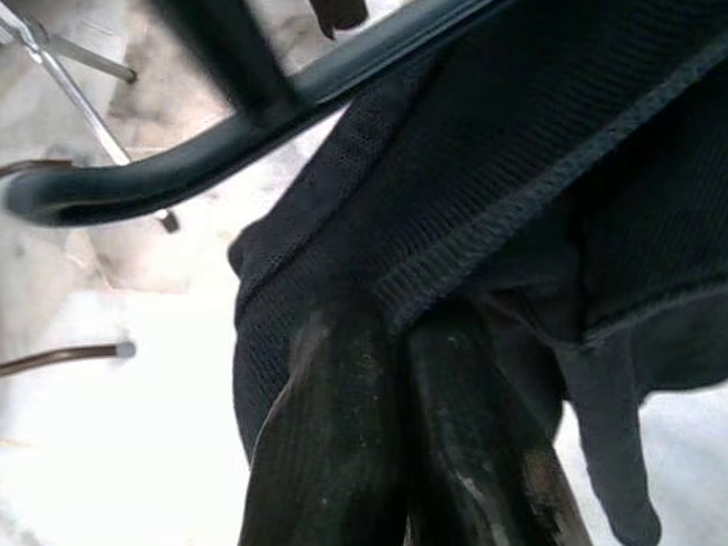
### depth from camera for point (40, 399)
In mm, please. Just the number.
888

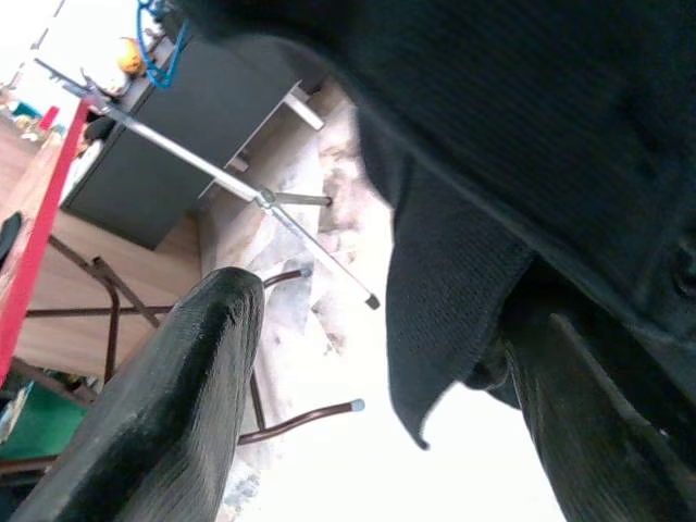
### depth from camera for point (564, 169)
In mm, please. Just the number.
66

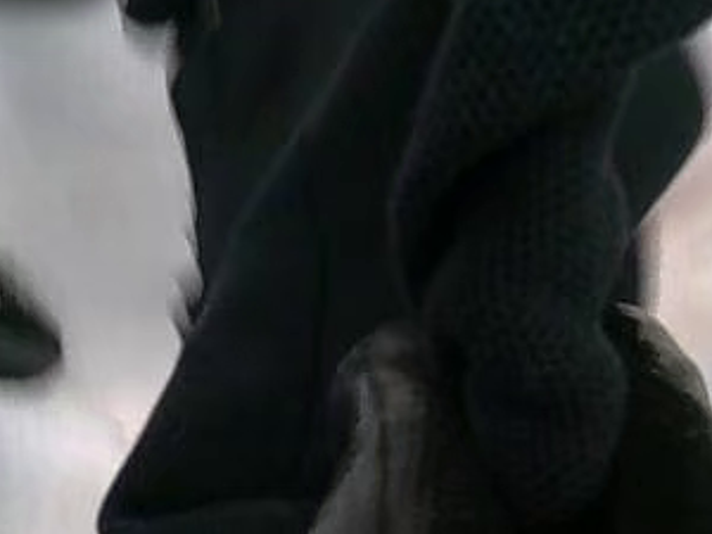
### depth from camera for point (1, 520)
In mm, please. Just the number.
715

